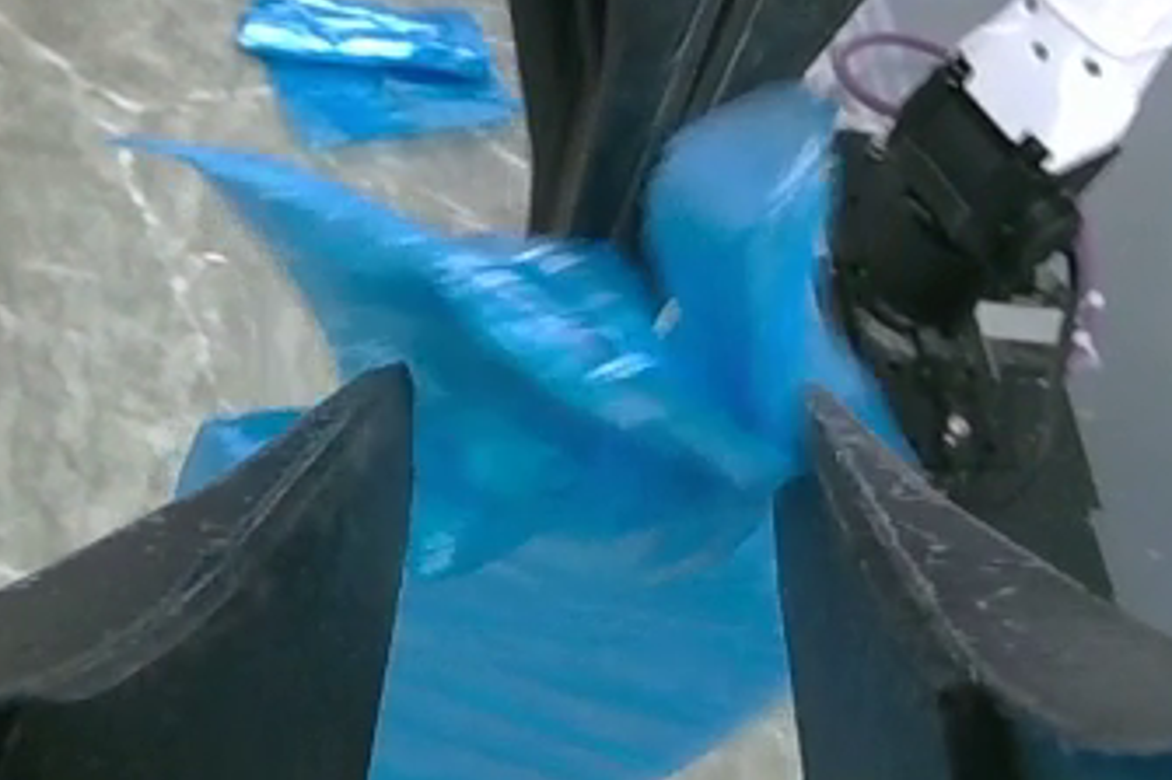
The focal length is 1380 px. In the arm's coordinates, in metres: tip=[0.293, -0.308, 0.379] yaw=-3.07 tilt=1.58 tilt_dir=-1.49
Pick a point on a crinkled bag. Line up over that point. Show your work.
Crinkled bag: at (606, 410)
Going straight down, the gripper lands at: (566, 463)
Gap right in the image: about 0.000 m
Gap up in the image: about -0.006 m (measured in the arm's xy plane; from this camera angle, the point appears above the landing spot)
Image right, in the arm's axes = (cos(yaw), sin(yaw)) = (cos(-3.07), sin(-3.07)) = (-0.997, -0.072)
Image up, in the arm's axes = (-sin(yaw), cos(yaw)) = (0.072, -0.997)
Move = gap right * image right + gap up * image up = 0.000 * (-0.997, -0.072) + (-0.006) * (0.072, -0.997) = (0.000, 0.006) m
Target = tip + move = (0.293, -0.308) + (0.000, 0.006) = (0.293, -0.302) m
Length of the move = sqrt(0.000^2 + 0.006^2) = 0.006 m
Lined up before moving (within 0.02 m)? 0.006 < 0.02, so yes
